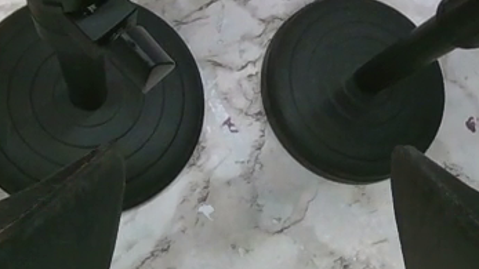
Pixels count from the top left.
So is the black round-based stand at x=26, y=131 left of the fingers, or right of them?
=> left
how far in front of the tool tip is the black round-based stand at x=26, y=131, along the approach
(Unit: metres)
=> 0.060 metres
